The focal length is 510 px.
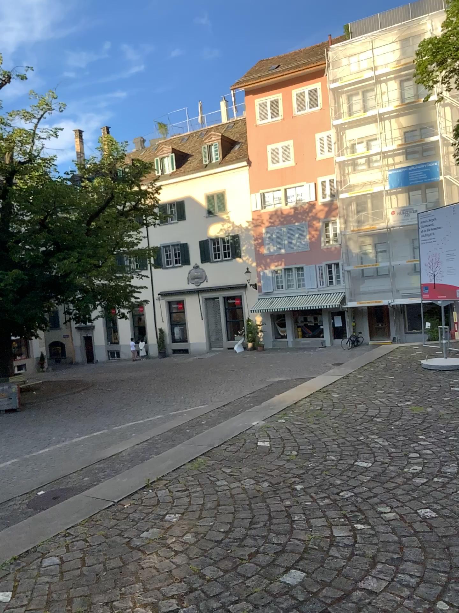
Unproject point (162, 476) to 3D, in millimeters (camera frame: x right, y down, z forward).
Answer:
(-474, 1269, 3682)

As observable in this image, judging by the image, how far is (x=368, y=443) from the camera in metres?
4.10

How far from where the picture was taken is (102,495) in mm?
3344

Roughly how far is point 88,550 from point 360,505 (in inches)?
59.9

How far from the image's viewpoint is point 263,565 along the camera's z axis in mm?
2406

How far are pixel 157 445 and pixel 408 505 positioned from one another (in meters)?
2.37

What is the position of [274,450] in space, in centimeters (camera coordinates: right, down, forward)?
(37, 120, 409)

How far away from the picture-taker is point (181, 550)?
260 cm

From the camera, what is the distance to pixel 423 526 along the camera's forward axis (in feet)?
8.72

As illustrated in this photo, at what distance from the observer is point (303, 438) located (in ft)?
14.4

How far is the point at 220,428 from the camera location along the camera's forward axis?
488 centimetres

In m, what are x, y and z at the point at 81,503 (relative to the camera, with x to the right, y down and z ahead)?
(-0.93, 1.28, 3.24)

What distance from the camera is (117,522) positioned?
2975 millimetres

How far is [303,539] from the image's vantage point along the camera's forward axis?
2609 millimetres
